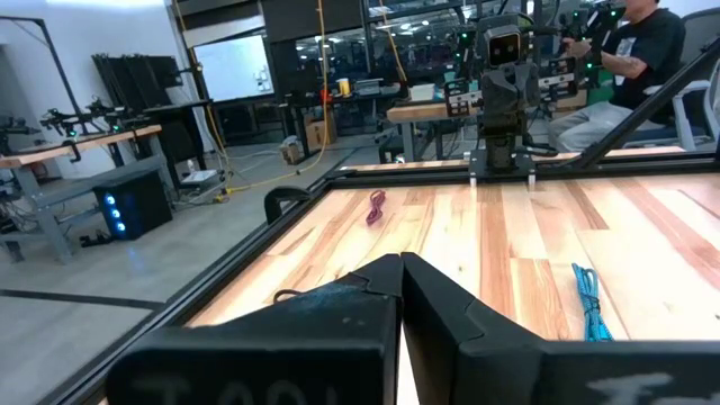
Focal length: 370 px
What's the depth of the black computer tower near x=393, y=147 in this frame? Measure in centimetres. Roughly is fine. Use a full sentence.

The depth at the black computer tower near x=393, y=147 is 283 cm.

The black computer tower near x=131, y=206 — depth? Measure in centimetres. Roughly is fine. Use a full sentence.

The black computer tower near x=131, y=206 lies at roughly 312 cm from the camera.

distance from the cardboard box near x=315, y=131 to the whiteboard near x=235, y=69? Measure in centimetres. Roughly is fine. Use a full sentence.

The straight-line distance between the cardboard box near x=315, y=131 and the whiteboard near x=235, y=69 is 127 cm.

